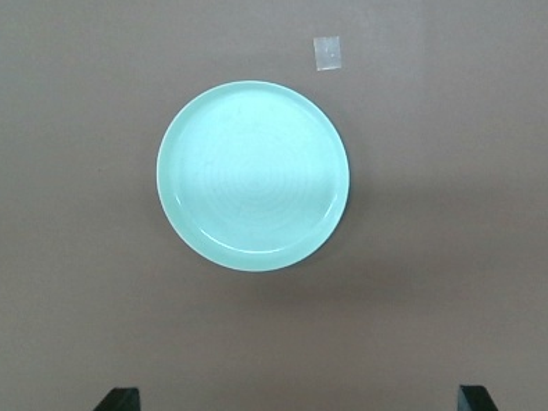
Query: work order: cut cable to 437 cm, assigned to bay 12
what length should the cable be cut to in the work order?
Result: the cable should be cut to 437 cm.
Query: Give me the range from the camera to the point at 383,182. Report lengths in cm. Round it.
Result: 52 centimeters.
Query: So how far away from us is the green plate @ 254,175 in this picture? Report lengths in cm. Round it.
Result: 53 centimeters.
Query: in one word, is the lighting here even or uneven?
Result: uneven
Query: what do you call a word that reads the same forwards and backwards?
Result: a palindrome
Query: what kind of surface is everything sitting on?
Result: it's all on a plain, flat greyish-brown surface.
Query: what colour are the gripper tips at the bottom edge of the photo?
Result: the gripper tips are black.
